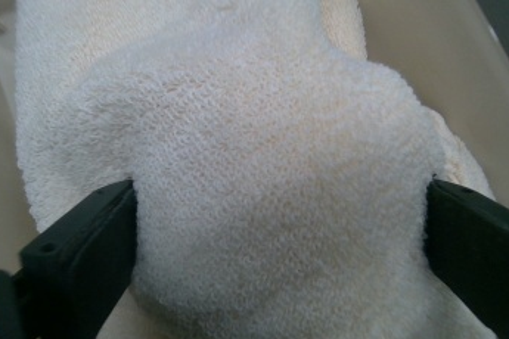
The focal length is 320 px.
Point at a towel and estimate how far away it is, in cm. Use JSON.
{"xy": [264, 177], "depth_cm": 8.0}
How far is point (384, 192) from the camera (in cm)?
8.5
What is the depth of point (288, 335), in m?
0.083
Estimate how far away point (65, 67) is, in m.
0.102
